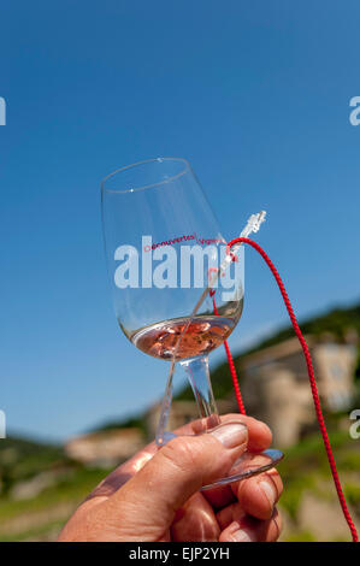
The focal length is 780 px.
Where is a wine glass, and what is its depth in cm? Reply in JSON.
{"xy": [173, 281], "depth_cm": 34.5}
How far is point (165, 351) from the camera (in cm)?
35.5
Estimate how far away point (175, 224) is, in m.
0.35
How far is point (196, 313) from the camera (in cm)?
34.7
